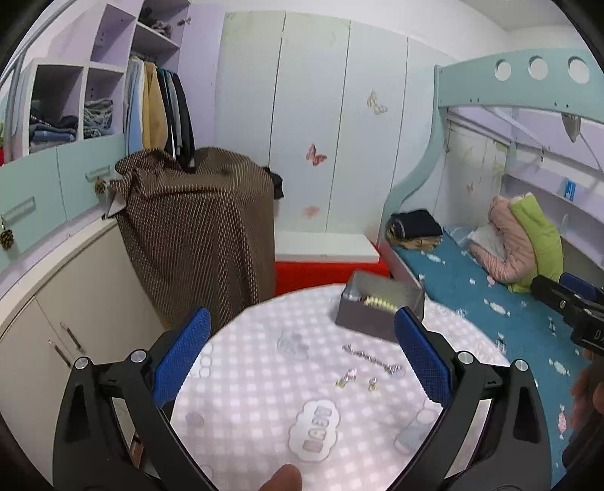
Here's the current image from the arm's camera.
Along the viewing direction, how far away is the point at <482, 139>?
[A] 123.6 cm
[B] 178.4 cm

[A] 123.6 cm

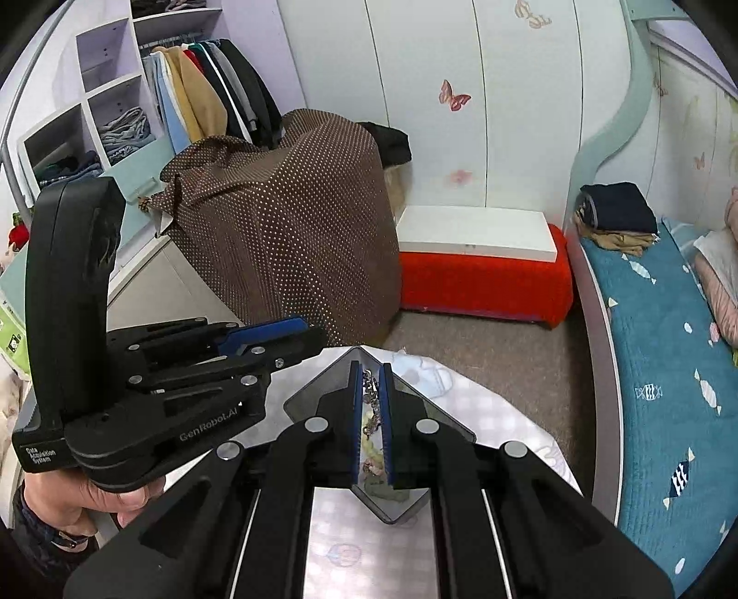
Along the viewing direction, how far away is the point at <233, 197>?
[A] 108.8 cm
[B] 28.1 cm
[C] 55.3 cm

[C] 55.3 cm

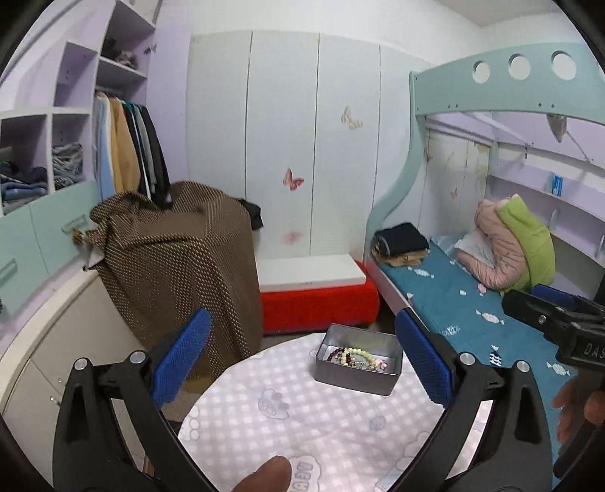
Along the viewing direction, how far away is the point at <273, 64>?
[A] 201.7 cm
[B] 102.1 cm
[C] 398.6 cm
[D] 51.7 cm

[B] 102.1 cm

